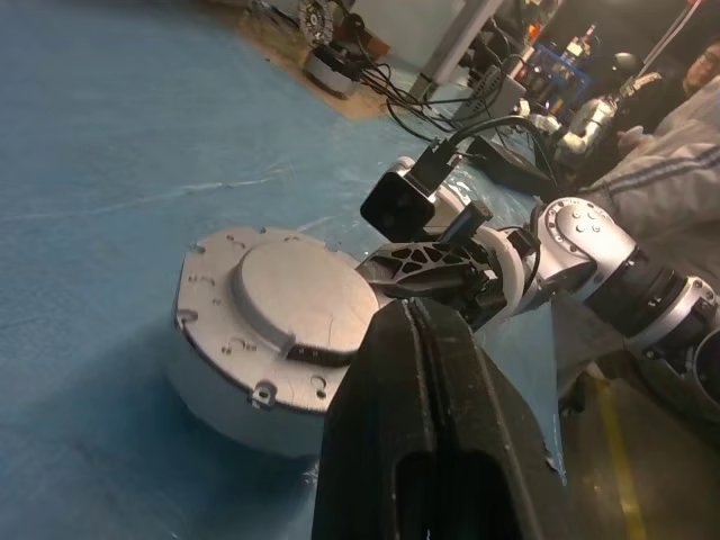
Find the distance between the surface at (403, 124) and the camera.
Maybe 74.5 cm.
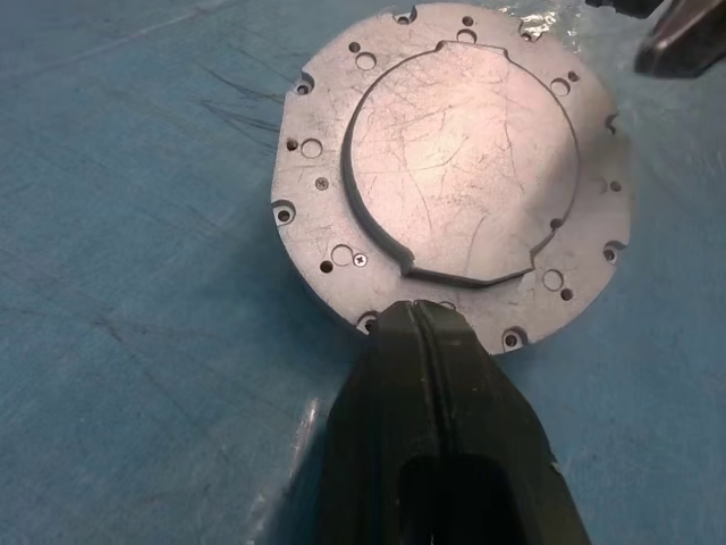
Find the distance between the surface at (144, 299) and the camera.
Maybe 12.2 cm.
